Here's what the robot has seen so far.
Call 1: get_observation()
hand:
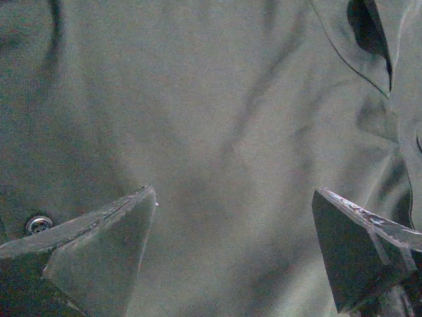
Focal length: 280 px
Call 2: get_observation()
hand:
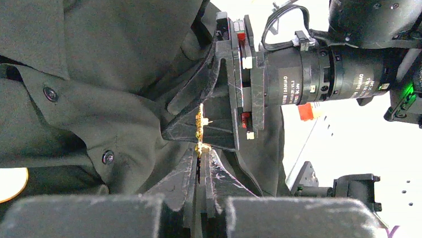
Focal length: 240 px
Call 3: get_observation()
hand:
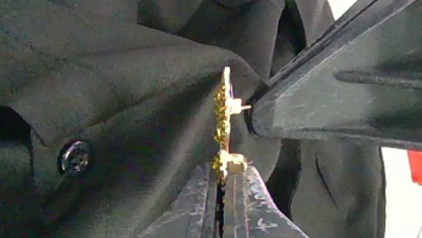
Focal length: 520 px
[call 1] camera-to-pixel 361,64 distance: 8.5 inches
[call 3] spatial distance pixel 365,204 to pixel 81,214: 11.8 inches
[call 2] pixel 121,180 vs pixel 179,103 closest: pixel 121,180
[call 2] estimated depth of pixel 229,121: 8.5 inches
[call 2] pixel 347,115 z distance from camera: 26.7 inches
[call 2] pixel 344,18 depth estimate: 6.6 inches
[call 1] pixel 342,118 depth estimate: 8.6 inches
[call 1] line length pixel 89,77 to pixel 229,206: 4.6 inches
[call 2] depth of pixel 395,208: 14.0 inches
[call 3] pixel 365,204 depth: 16.9 inches
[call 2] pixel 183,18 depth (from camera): 10.7 inches
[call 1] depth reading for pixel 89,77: 6.8 inches
